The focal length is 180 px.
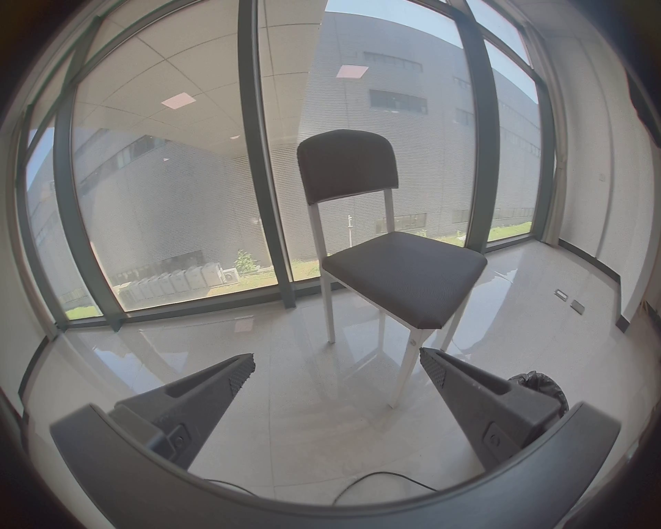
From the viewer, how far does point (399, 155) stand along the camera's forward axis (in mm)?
892

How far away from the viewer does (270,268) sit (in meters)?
1.030

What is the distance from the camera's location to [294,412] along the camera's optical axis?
0.495m

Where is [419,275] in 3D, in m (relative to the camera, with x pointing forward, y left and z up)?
(0.384, -0.204, -0.022)

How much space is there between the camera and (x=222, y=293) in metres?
1.017

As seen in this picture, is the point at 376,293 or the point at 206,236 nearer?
the point at 376,293

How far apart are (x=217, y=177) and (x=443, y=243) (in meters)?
1.026

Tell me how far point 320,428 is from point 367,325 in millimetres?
487

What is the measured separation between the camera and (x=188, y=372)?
0.604 metres

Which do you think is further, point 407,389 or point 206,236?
point 206,236

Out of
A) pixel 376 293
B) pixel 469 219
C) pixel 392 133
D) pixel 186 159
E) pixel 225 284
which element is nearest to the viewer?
pixel 376 293

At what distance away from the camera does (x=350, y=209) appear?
0.970 metres

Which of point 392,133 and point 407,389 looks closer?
point 407,389

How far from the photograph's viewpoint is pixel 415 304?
1.011 ft

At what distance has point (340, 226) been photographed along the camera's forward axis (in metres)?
1.002

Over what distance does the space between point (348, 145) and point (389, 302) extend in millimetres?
447

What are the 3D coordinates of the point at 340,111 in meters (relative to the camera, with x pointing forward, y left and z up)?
(0.725, -0.048, 0.775)

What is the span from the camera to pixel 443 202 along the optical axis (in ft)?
3.565

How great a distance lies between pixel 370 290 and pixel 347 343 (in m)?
0.470

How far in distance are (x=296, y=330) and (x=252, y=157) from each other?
2.619 feet

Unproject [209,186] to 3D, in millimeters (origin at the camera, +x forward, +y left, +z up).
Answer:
(743, 613, 397)

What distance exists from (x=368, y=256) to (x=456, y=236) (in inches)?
47.02

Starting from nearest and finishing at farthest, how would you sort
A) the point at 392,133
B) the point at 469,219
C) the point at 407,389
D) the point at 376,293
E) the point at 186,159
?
the point at 376,293 < the point at 407,389 < the point at 186,159 < the point at 392,133 < the point at 469,219
